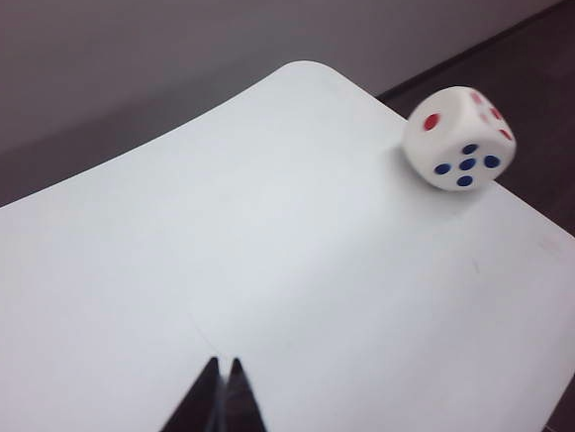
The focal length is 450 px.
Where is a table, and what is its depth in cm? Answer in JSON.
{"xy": [239, 255], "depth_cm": 41.3}
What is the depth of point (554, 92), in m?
1.918
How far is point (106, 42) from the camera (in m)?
0.748
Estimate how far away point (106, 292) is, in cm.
37.2
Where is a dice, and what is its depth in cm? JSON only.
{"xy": [458, 137], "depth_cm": 43.1}
